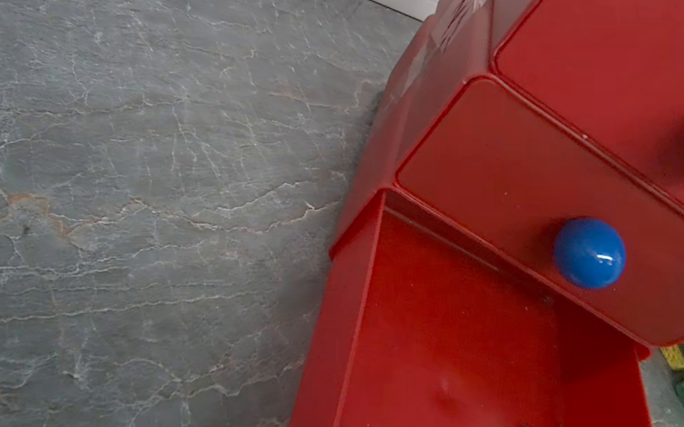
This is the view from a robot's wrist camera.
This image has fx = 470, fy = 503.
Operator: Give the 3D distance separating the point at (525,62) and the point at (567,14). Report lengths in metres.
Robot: Straight line: 0.022 m.
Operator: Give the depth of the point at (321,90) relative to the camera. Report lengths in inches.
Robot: 14.7 in, roughly.
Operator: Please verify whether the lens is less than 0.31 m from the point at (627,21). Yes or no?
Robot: yes
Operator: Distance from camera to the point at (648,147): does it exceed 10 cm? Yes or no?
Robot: yes
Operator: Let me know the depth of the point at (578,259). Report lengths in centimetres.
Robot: Depth: 20.7 cm.
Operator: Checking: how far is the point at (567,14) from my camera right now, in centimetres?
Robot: About 15.6 cm.
